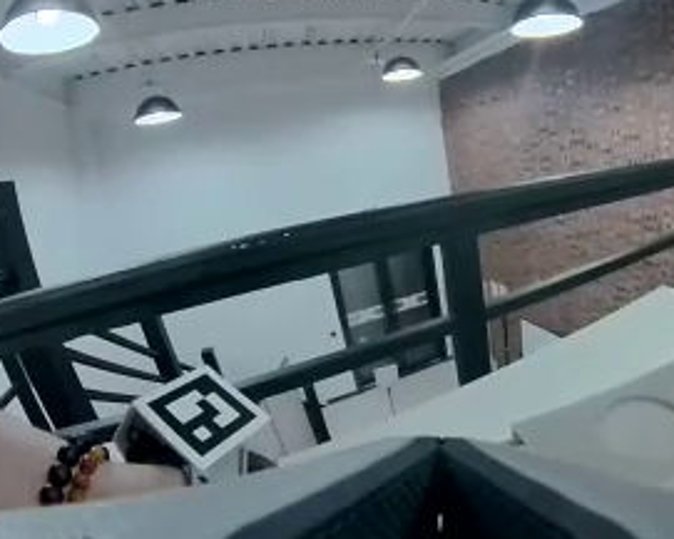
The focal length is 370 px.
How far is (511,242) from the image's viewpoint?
4.74 m

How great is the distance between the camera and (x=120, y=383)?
158.42 inches

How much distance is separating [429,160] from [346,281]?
7.715 feet

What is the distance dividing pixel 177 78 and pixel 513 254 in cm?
507.7

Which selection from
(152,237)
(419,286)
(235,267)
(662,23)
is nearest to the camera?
(235,267)

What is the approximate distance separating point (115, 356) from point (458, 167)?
526.6cm

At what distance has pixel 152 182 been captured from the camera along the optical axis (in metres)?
4.85

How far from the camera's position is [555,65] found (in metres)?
3.18

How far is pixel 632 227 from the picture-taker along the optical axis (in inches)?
109.92

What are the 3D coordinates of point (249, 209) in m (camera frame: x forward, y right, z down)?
(5.181, -1.187, -0.793)

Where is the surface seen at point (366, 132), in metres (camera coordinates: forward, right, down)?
(5.301, 0.378, -1.985)

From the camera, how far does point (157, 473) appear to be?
202 millimetres

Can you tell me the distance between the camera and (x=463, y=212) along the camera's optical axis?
1.936ft

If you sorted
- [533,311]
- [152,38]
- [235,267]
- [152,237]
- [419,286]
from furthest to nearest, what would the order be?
[419,286], [152,237], [533,311], [152,38], [235,267]

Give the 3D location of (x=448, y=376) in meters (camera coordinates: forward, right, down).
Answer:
(4.942, 1.497, 1.504)

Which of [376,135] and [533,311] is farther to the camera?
[376,135]

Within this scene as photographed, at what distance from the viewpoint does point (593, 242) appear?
10.937ft

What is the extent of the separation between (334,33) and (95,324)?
16.807ft

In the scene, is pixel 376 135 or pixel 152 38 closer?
pixel 152 38

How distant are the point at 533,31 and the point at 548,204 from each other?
2.31 meters

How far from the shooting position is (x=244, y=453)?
0.23 meters

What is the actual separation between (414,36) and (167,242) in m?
4.42
